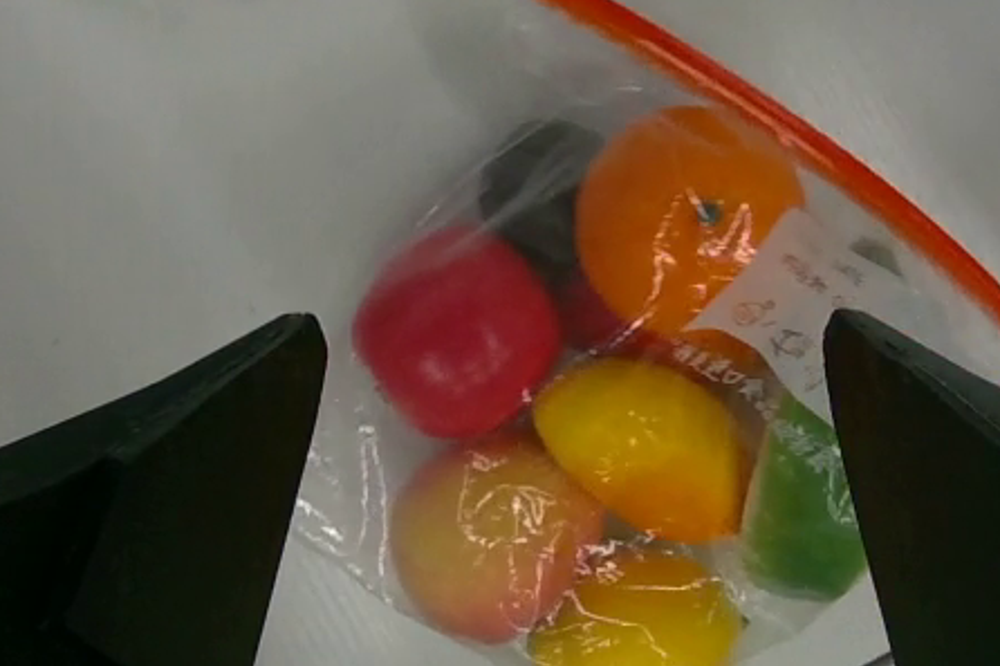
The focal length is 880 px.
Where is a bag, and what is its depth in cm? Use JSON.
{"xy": [577, 463], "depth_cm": 30.7}
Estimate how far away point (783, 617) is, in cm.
34.3
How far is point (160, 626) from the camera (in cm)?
9.3
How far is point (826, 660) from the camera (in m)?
0.393
